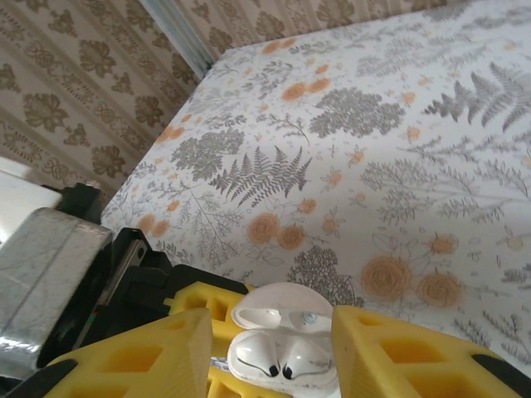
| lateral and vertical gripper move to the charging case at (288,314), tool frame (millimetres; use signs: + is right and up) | [8, -30] |
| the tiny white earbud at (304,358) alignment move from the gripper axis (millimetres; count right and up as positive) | [14, -39] |
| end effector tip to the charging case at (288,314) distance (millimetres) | 45 |
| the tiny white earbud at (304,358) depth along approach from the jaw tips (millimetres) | 19 |
